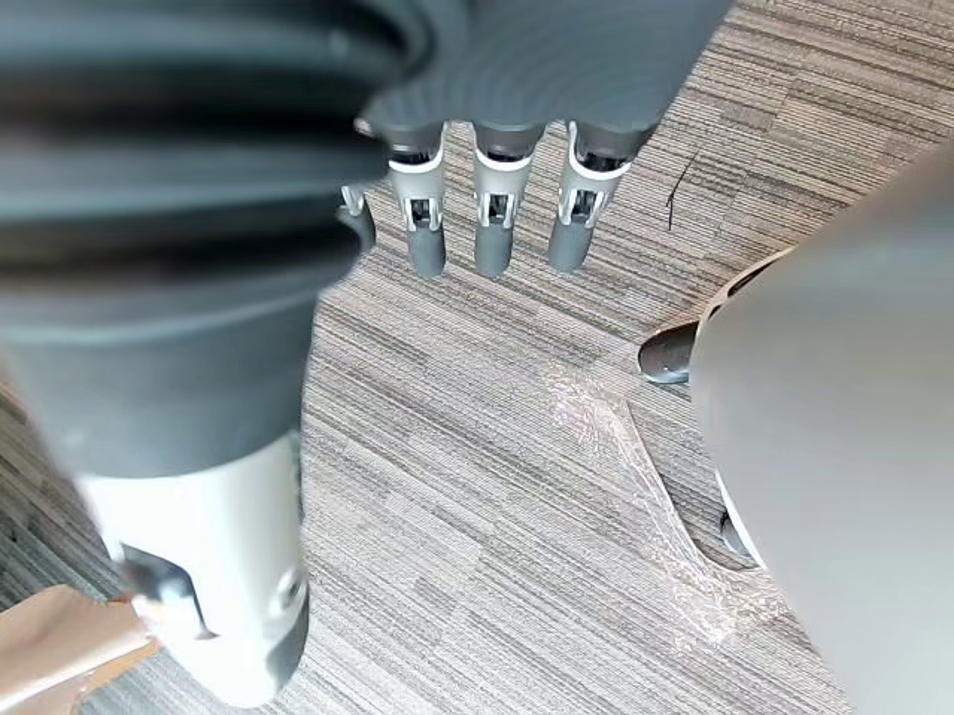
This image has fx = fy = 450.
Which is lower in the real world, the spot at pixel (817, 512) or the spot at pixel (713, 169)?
spot at pixel (713, 169)
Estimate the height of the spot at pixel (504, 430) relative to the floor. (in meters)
0.000
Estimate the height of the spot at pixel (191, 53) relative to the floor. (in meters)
0.559
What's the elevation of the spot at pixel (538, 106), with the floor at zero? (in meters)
0.520
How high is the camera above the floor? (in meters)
0.591
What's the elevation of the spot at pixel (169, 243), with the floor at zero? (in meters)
0.553
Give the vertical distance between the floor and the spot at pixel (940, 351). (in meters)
0.472
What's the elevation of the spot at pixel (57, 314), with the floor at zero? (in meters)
0.557
